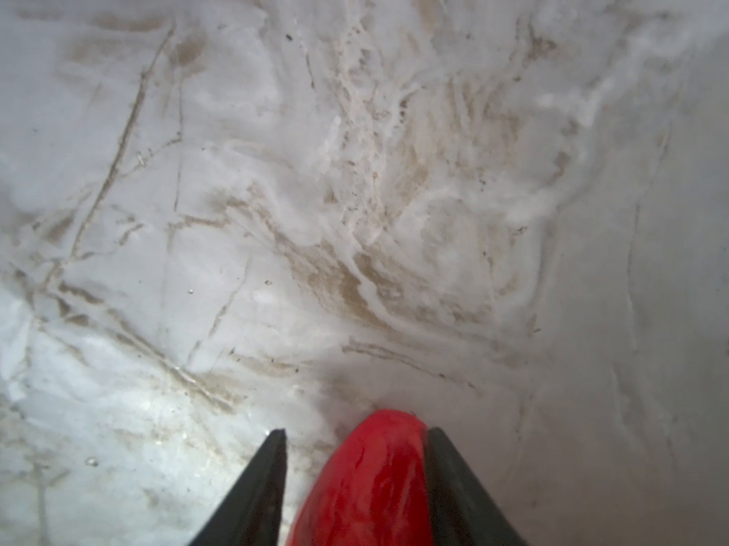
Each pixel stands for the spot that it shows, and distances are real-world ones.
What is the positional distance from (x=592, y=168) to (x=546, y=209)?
0.083 feet

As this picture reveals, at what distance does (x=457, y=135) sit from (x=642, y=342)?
0.356ft

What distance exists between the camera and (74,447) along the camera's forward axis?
0.111m

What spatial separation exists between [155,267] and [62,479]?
80 mm

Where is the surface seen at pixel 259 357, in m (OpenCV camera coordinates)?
(-0.040, 0.030, 0.116)

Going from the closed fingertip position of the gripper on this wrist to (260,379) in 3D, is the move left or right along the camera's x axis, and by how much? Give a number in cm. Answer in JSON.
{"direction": "left", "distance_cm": 3.8}

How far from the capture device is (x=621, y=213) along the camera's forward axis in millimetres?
127

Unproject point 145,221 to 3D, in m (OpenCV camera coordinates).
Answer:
(-0.083, -0.018, 0.114)

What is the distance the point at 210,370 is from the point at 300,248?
0.181 feet

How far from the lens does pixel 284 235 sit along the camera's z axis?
4.63 inches

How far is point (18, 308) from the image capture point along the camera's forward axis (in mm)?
110

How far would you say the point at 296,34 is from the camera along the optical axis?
0.119 metres

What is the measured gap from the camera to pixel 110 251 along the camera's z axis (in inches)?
4.44

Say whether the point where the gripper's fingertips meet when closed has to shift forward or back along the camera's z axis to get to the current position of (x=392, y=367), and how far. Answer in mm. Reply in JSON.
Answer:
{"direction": "forward", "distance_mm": 24}

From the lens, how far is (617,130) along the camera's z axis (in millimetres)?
127

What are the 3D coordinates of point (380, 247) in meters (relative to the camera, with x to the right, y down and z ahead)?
(0.006, -0.009, 0.120)

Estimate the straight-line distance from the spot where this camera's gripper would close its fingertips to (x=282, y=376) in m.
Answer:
0.039

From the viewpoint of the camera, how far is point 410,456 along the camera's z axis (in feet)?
0.308

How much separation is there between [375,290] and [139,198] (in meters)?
0.096

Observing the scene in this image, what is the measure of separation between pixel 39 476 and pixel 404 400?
0.452ft

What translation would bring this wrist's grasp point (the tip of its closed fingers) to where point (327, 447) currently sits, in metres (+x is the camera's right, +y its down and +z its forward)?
(-0.013, 0.012, 0.022)

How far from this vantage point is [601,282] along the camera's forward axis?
0.414 ft
